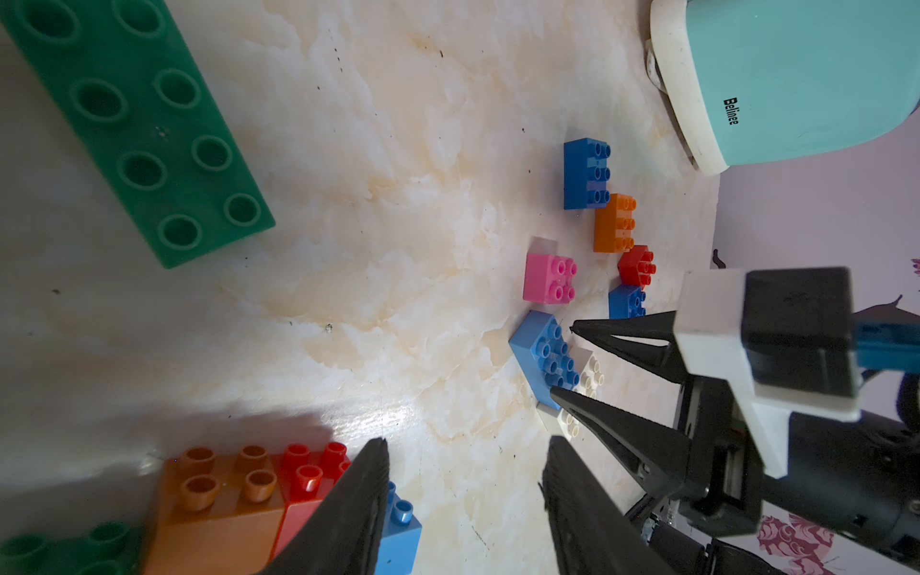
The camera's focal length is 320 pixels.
between the orange brick at pixel (615, 224) and the pink brick at pixel (551, 272), the one closer to the fingertips is the pink brick.
Relative to the green brick at pixel (107, 52), the orange brick at pixel (615, 224) is on the right in the image.
For the green brick at pixel (107, 52) versus the pink brick at pixel (551, 272) in the camera frame, the vertical direction is up.
the depth move for the green brick at pixel (107, 52) to reach the pink brick at pixel (551, 272), relative to the camera, is farther
